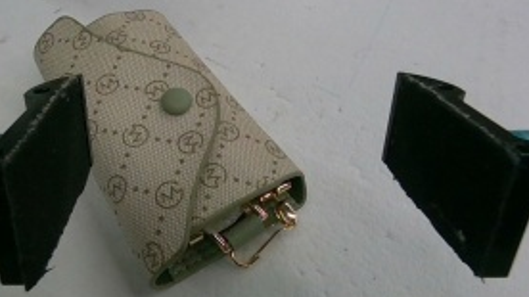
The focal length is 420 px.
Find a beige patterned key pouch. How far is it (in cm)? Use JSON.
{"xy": [200, 182], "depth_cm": 12.4}
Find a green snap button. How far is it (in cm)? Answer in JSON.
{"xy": [175, 100], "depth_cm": 13.2}
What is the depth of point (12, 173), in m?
0.07
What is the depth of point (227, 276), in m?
0.13
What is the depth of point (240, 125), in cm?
14.0
